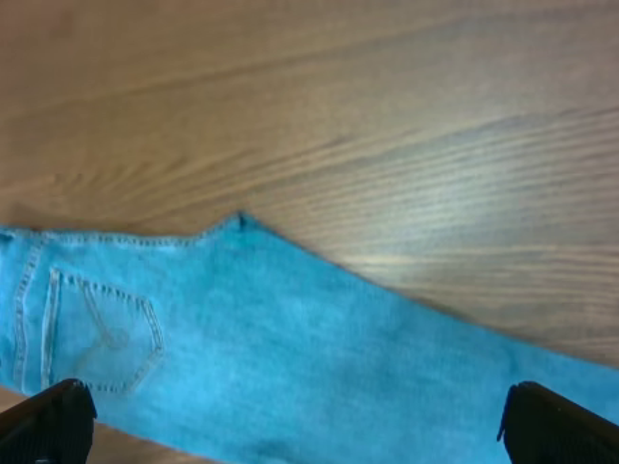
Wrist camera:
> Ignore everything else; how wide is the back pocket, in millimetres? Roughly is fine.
139 millimeters
